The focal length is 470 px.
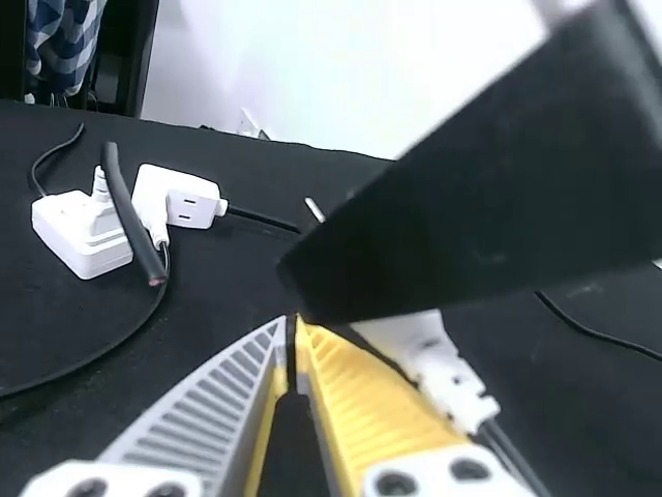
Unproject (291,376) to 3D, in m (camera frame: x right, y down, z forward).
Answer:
(-0.007, 0.034, 0.119)

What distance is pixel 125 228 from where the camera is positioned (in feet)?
0.428

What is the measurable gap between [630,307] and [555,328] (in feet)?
0.458

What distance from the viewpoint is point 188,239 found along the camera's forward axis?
0.287m

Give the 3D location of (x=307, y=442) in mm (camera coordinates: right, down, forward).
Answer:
(-6, 87, 205)

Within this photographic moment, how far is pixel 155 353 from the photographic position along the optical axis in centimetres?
21.3

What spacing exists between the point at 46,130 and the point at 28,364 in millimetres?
206

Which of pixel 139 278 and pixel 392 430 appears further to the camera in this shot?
pixel 139 278

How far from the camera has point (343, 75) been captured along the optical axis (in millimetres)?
1194

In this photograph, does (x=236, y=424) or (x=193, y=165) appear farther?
(x=193, y=165)

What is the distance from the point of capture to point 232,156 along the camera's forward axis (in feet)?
1.326

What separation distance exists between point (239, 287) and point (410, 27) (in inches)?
35.58

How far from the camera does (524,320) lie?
35.3cm

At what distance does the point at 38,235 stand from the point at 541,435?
0.291 m

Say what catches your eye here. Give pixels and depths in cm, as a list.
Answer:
- white outlet block (78, 236): 22.6 cm

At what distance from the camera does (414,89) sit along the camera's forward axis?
0.999m

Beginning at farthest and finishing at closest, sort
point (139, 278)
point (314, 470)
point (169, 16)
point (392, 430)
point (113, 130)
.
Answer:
1. point (169, 16)
2. point (113, 130)
3. point (139, 278)
4. point (314, 470)
5. point (392, 430)

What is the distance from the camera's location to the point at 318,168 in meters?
0.449
